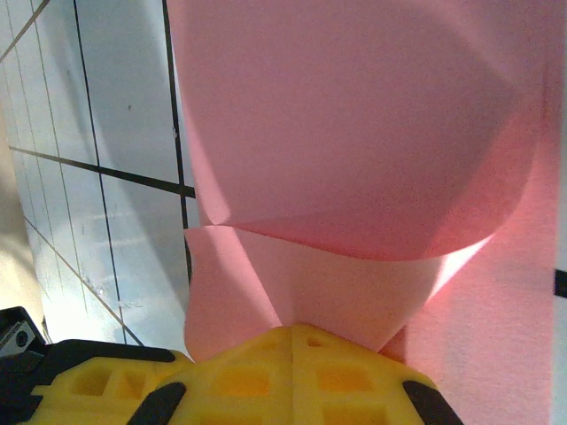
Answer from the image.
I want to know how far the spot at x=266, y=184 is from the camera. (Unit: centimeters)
9.2 centimeters

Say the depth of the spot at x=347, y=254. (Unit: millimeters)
77 millimeters

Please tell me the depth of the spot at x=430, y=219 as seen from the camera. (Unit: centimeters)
6.2 centimeters

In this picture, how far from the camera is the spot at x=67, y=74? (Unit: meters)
0.211 meters

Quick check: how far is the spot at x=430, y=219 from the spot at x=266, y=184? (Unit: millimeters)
44 millimeters

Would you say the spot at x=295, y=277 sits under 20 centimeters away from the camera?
yes

